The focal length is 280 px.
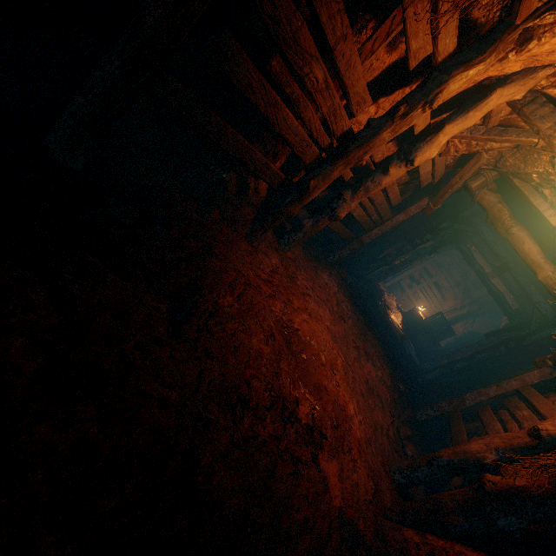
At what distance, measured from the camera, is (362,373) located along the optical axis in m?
5.53

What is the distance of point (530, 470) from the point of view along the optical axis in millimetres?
2633

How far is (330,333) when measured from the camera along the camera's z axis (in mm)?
5281

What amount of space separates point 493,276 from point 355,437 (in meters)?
10.2

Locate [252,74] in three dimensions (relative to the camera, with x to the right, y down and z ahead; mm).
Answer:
(-223, -1772, 2418)

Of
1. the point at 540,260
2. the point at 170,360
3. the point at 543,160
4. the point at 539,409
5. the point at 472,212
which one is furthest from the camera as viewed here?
the point at 472,212

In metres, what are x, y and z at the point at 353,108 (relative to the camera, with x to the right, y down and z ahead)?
(0.87, -1.97, 3.22)

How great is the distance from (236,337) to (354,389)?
2.93 meters

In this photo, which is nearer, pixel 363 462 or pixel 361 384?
pixel 363 462

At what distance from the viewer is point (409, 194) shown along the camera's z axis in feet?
24.0

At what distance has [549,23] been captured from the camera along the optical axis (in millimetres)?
2885

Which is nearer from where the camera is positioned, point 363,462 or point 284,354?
point 284,354

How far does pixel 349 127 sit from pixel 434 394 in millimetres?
7301

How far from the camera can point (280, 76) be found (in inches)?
100

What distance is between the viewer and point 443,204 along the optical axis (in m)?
9.38

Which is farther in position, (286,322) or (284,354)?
(286,322)

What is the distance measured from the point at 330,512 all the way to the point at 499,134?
18.9 ft

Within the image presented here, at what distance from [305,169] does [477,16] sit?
2556mm

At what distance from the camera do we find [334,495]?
270cm

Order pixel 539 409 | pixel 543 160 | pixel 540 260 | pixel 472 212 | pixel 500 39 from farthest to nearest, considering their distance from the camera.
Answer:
pixel 472 212, pixel 540 260, pixel 543 160, pixel 539 409, pixel 500 39

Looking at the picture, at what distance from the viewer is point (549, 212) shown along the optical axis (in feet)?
16.9

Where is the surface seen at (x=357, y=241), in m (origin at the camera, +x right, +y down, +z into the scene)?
(2.09, -0.97, 7.31)

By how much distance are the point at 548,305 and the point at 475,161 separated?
6.01 m
